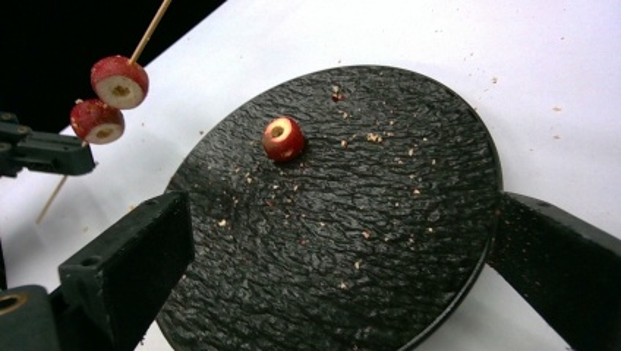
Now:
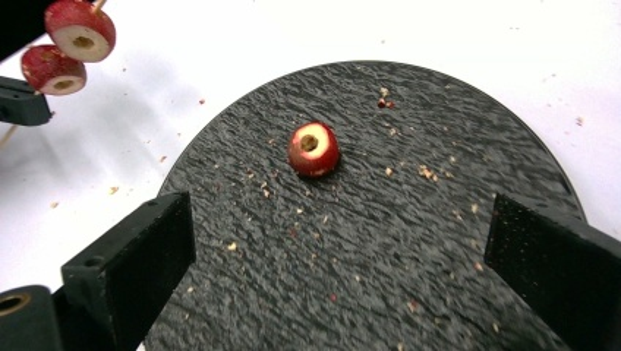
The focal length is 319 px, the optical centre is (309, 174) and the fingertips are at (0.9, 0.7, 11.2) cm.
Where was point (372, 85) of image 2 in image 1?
[327, 87]
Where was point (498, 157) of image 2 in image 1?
[425, 112]
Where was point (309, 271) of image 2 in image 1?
[284, 228]
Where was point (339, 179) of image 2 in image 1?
[306, 158]
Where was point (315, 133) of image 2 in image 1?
[281, 124]
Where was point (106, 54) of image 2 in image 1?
[140, 101]
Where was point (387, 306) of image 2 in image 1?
[346, 238]
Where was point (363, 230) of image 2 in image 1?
[326, 189]
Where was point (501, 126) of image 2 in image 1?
[426, 90]
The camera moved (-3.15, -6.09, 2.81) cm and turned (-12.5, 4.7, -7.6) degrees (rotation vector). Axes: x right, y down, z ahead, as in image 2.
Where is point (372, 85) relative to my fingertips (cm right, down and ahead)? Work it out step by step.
In image 1: (327, 87)
Lens distortion: small
With the camera's turn undone = (327, 87) rotated by (12.5, -4.7, 7.6) degrees = (318, 8)
Disparity in y = 8 - 85 = -77 px
Pixels from centre = 8 - 174 = -166 px
Depth = (focal length * move down - pixels from centre * move ahead) / disparity = (319 * (-6.09) - (-166) * 2.81) / (-77) = (-1942.71 - (-466.46)) / (-77) = -1476.25 / (-77) = 19.2 cm
Right of the camera = (x - centre x) * depth / focal length = (372 - 309) * 19.2 / 319 = 3.8 cm
Down from the camera = (y - centre y) * depth / focal length = (85 - 174) * 19.2 / 319 = -5.4 cm
From the fingertips = (right, down, depth) - fingertips = (3.8, -5.4, 19.2) - (0.9, 0.7, 11.2) = (2.9, -6.1, 8.0) cm
If I closed now, would that point be between the fingertips? no
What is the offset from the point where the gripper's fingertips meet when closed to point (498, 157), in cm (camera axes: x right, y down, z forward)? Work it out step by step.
In image 1: (425, 112)
Lens distortion: small
With the camera's turn undone = (425, 112) rotated by (12.5, -4.7, 7.6) degrees = (415, 54)
Disparity in y = 54 - 157 = -103 px
Pixels from centre = 54 - 174 = -120 px
Depth = (focal length * move down - pixels from centre * move ahead) / disparity = (319 * (-6.09) - (-120) * 2.81) / (-103) = (-1942.71 - (-337.2)) / (-103) = -1605.51 / (-103) = 15.6 cm
Right of the camera = (x - centre x) * depth / focal length = (498 - 309) * 15.6 / 319 = 9.2 cm
Down from the camera = (y - centre y) * depth / focal length = (157 - 174) * 15.6 / 319 = -0.8 cm
From the fingertips = (right, down, depth) - fingertips = (9.2, -0.8, 15.6) - (0.9, 0.7, 11.2) = (8.3, -1.5, 4.4) cm
If I closed now, would that point be between the fingertips? no
